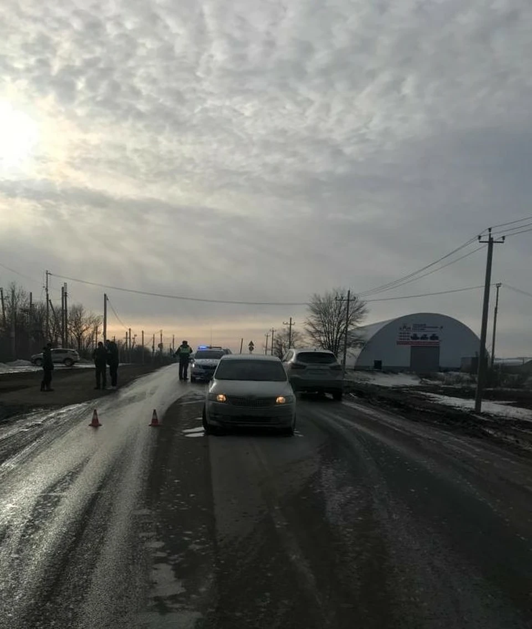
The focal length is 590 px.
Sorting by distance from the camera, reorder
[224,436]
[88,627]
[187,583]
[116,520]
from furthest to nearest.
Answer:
[224,436], [116,520], [187,583], [88,627]

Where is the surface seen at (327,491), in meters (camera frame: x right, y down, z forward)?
(0.73, 2.10, 6.99)

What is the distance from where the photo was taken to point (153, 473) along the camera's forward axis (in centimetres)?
773

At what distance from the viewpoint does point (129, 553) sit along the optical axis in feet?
15.8

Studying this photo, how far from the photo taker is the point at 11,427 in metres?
12.1

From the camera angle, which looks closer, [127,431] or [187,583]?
[187,583]

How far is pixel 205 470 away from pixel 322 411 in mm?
9148

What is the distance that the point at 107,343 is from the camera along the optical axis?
918 inches

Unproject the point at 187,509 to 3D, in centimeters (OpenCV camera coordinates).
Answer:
(-81, 201, 610)

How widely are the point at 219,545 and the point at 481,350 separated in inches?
600

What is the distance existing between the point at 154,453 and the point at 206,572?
4.83m

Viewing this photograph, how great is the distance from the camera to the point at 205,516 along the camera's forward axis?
5883 millimetres

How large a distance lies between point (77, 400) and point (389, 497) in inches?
522

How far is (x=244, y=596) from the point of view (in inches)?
159

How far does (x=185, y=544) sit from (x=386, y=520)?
2.05 metres

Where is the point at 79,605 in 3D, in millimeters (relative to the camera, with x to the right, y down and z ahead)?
(-1225, 1912, 3883)

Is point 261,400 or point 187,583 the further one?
point 261,400

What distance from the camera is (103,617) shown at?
3.73 meters

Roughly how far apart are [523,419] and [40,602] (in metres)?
15.5

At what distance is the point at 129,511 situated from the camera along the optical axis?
19.7 ft

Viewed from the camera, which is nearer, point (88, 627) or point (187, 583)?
point (88, 627)

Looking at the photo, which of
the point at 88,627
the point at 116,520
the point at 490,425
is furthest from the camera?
the point at 490,425

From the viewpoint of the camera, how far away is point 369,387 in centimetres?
3102
